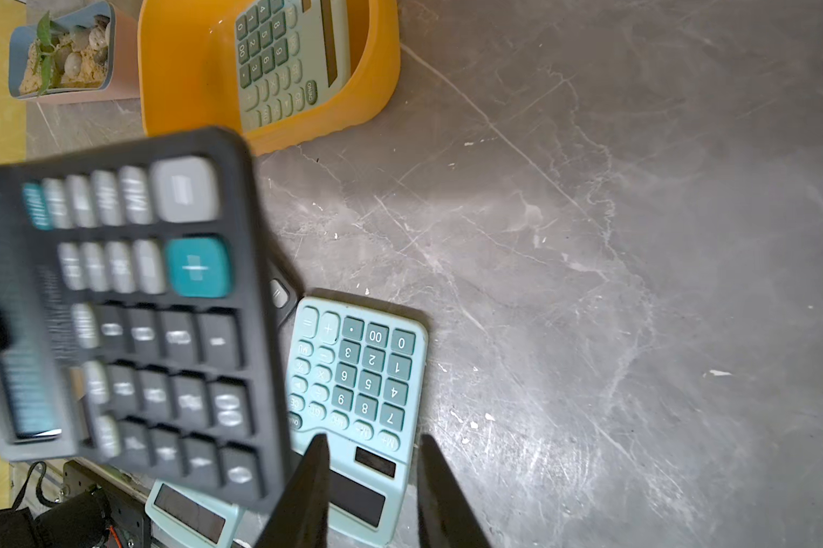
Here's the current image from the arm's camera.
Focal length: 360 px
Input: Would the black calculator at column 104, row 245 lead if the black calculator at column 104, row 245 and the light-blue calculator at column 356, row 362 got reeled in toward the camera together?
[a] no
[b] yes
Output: b
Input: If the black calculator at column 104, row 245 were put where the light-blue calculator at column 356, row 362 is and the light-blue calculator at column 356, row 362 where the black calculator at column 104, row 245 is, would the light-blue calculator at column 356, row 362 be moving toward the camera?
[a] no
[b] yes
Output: b
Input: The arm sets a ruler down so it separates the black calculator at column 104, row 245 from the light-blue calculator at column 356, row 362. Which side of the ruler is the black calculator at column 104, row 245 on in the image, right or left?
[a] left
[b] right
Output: a
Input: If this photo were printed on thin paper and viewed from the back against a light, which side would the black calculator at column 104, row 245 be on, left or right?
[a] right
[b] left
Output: a
